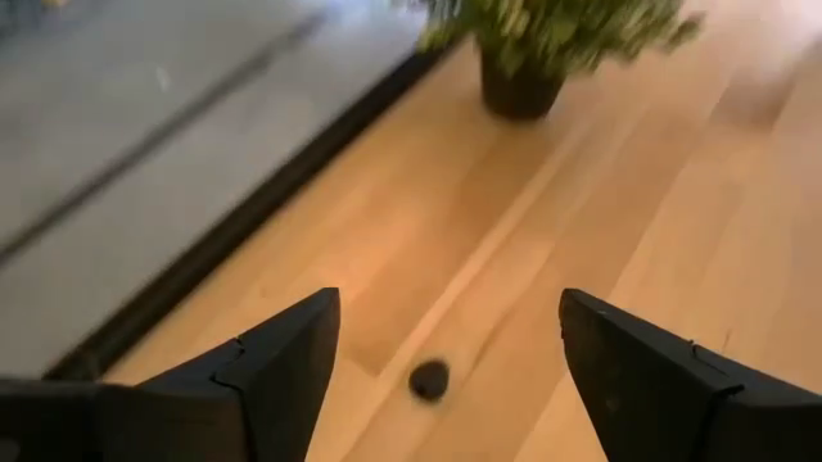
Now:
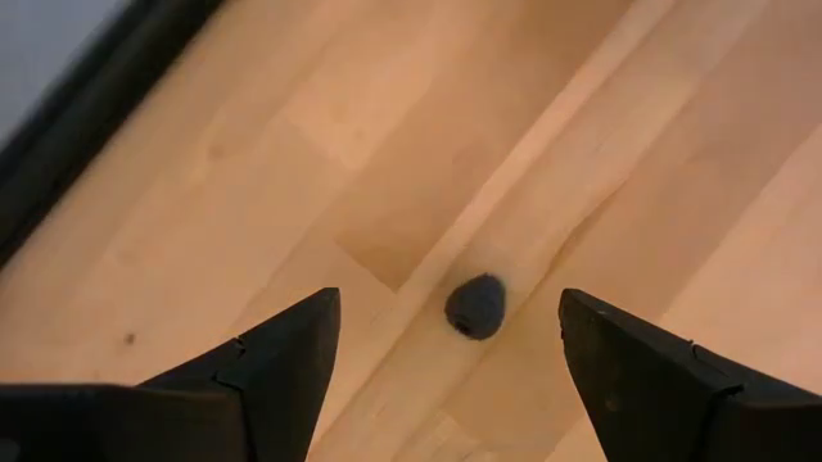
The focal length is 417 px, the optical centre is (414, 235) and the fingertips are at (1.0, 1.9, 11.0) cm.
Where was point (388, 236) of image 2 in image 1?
[371, 340]
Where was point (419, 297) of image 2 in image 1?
[391, 381]
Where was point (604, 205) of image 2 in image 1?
[509, 316]
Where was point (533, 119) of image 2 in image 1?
[460, 266]
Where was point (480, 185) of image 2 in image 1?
[429, 307]
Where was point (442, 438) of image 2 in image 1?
out of view
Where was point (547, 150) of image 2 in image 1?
[469, 284]
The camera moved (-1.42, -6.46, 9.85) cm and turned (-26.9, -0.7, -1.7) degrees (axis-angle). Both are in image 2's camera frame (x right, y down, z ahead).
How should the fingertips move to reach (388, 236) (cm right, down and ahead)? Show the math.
Match in image 1: (371, 340)
Lens distortion: small
With the camera's turn undone = (371, 340) rotated by (26.9, 0.7, 1.7) degrees = (376, 139)
Disparity in y = 139 - 236 = -97 px
Pixels from centre = 139 - 235 = -96 px
Depth = (focal length * move down - pixels from centre * move ahead) / disparity = (417 * (-6.46) - (-96) * 9.85) / (-97) = (-2693.82 - (-945.6)) / (-97) = -1748.22 / (-97) = 18.0 cm
Right of the camera = (x - centre x) * depth / focal length = (388 - 414) * 18.0 / 417 = -1.1 cm
Down from the camera = (y - centre y) * depth / focal length = (236 - 235) * 18.0 / 417 = 0.0 cm
Offset = (right, down, depth) - fingertips = (-1.1, 0.0, 18.0) - (1.0, 1.9, 11.0) = (-2.1, -1.9, 7.0) cm
Between the fingers? no
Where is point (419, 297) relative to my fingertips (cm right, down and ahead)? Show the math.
Match in image 1: (391, 381)
Lens distortion: small
With the camera's turn undone = (391, 381) rotated by (26.9, 0.7, 1.7) degrees = (396, 179)
Disparity in y = 179 - 297 = -118 px
Pixels from centre = 179 - 235 = -56 px
Depth = (focal length * move down - pixels from centre * move ahead) / disparity = (417 * (-6.46) - (-56) * 9.85) / (-118) = (-2693.82 - (-551.6)) / (-118) = -2142.22 / (-118) = 18.2 cm
Right of the camera = (x - centre x) * depth / focal length = (419 - 414) * 18.2 / 417 = 0.2 cm
Down from the camera = (y - centre y) * depth / focal length = (297 - 235) * 18.2 / 417 = 2.7 cm
Offset = (right, down, depth) - fingertips = (0.2, 2.7, 18.2) - (1.0, 1.9, 11.0) = (-0.8, 0.8, 7.2) cm
Between the fingers? no
